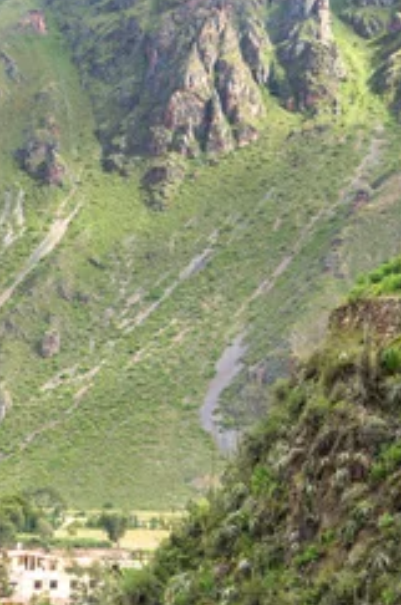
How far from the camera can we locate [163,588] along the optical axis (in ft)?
127

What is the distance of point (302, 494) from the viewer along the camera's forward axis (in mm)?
34328

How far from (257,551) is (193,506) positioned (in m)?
7.59

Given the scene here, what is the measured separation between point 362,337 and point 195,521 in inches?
326

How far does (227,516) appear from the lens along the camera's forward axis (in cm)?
3758

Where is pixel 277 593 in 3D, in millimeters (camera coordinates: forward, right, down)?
(32518, 1906, 7181)

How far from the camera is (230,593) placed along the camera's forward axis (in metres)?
34.3

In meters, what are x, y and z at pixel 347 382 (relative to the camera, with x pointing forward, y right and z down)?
(35.62, 3.97, 2.16)

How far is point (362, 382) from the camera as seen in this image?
3470 centimetres

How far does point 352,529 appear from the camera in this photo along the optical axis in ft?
103

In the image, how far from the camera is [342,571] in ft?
101

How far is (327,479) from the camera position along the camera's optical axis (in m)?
33.7

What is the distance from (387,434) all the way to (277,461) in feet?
14.2

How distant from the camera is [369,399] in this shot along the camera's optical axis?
34408mm

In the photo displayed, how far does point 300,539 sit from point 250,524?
259 centimetres

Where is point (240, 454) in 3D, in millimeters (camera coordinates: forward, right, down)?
(40524, 1228, 4657)
